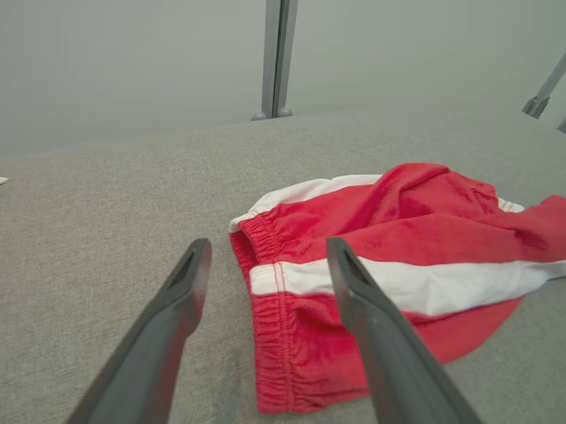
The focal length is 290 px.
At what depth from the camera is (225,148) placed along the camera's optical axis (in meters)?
0.340

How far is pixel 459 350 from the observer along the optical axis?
0.173 metres

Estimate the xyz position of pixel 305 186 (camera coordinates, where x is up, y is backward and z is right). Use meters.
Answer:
(0.020, -0.240, 0.018)

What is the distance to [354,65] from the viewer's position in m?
0.719

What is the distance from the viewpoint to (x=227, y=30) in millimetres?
563

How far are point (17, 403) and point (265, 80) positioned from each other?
0.664 metres

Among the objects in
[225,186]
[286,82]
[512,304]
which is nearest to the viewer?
[512,304]

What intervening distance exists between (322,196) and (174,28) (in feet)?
1.593

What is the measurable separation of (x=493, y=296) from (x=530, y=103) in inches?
48.60

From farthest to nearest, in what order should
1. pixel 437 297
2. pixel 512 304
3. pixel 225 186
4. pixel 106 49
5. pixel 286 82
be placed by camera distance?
pixel 286 82
pixel 106 49
pixel 225 186
pixel 512 304
pixel 437 297

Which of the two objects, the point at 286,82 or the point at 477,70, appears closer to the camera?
the point at 286,82

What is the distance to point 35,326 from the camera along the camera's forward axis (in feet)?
0.557

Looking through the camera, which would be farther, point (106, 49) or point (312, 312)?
point (106, 49)

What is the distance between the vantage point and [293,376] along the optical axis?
0.130 meters

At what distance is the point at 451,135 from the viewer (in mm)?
418

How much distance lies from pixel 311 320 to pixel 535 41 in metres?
1.186

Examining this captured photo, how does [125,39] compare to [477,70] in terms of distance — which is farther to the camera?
[477,70]

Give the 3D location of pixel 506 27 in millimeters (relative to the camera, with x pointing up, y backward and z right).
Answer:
(507, -798, 614)

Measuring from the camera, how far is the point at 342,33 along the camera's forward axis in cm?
65.8

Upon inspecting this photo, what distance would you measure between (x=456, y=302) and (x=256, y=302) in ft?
0.402

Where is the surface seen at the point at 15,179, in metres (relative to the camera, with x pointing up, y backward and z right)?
(0.033, -0.278, -0.269)

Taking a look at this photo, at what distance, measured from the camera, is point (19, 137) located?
20.95 inches

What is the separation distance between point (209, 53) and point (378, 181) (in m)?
0.493
